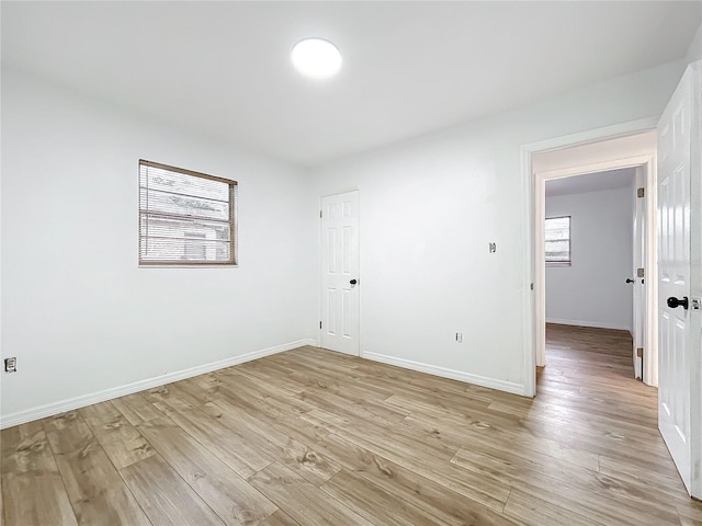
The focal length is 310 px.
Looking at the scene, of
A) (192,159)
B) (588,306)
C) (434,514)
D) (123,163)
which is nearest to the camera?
(434,514)

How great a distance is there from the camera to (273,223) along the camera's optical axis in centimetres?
418

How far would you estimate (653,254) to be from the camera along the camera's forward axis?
3.02 m

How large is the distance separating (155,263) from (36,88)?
1613 mm

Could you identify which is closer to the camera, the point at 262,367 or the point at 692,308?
the point at 692,308

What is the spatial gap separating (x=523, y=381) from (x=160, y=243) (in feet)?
12.4

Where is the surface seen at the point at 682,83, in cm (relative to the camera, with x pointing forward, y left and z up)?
(167, -180, 97)

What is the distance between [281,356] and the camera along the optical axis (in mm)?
4039

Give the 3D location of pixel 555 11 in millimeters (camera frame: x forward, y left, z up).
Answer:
(1744, -1160, 1427)

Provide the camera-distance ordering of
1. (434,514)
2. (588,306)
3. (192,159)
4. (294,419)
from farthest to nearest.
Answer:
(588,306), (192,159), (294,419), (434,514)

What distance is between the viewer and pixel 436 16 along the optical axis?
70.5 inches

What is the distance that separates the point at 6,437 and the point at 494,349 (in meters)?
3.87

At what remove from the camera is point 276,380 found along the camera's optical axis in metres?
3.19

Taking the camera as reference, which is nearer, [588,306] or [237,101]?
[237,101]

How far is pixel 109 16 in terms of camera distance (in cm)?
180

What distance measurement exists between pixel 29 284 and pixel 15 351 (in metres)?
0.50

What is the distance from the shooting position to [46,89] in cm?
245

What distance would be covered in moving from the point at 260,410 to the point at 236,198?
7.99 feet

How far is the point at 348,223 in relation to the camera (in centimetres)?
417

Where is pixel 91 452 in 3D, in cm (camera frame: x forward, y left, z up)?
(197, 166, -121)

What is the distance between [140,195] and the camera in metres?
3.02

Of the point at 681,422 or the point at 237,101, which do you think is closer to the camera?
the point at 681,422

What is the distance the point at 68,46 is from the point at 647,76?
4.08 m
